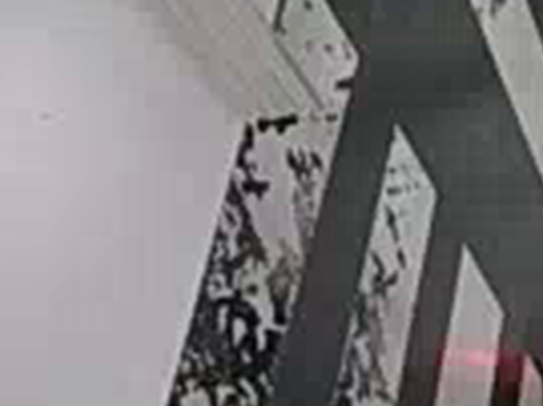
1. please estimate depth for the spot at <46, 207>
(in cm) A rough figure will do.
37 cm.
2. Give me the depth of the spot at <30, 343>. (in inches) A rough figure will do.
14 in.
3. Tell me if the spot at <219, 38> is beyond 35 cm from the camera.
Yep.
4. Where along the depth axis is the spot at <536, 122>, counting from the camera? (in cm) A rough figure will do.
429 cm.
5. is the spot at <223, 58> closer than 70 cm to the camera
Yep.
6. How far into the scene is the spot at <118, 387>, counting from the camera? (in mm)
414 mm.
